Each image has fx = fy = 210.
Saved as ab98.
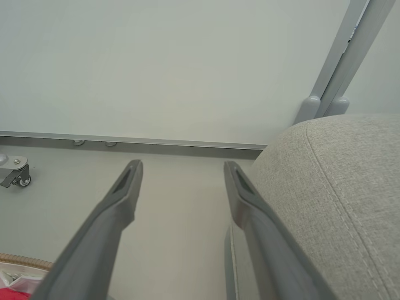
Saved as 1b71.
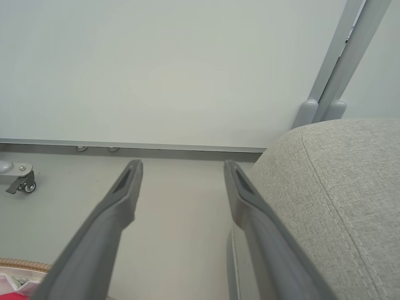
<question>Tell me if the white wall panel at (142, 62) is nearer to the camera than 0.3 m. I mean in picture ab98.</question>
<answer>no</answer>
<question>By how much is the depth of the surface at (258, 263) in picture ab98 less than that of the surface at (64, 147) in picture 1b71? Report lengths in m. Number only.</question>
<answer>0.60</answer>
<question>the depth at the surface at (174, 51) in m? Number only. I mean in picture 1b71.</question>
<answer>0.43</answer>
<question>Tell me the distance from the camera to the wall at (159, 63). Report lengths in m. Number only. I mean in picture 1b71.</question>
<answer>0.44</answer>
